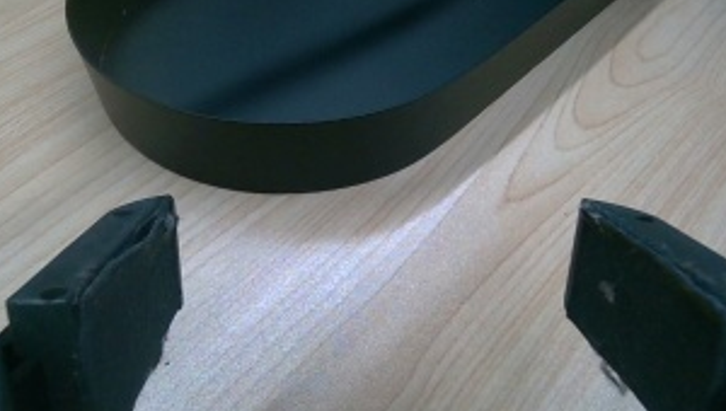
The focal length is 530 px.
How much farther into the scene does the spot at pixel column 127, row 56 lie than the spot at pixel column 143, row 368? Reply in plain English.

Subtracting the depth of the spot at pixel column 143, row 368 from that of the spot at pixel column 127, row 56 gives 4.6 in.

Depth reading at the spot at pixel column 419, row 105? Reply in plain English.

In this image, the depth of the spot at pixel column 419, row 105 is roughly 6.1 in.

Can you tell how far the spot at pixel column 383, row 134 is from the camera? Reply in plain English.

Measured from the camera, the spot at pixel column 383, row 134 is 6.1 in away.

I need to know: is the spot at pixel column 497, row 66 over 13 in from the camera? Reply YES or NO.

NO.

What's the camera's distance to the spot at pixel column 209, row 189? Reply in plain English.

The estimated depth of the spot at pixel column 209, row 189 from the camera is 6.5 in.

Depth estimate for the spot at pixel column 228, row 139, please. Reply in plain English.

In camera coordinates, the spot at pixel column 228, row 139 has a depth of 5.8 in.

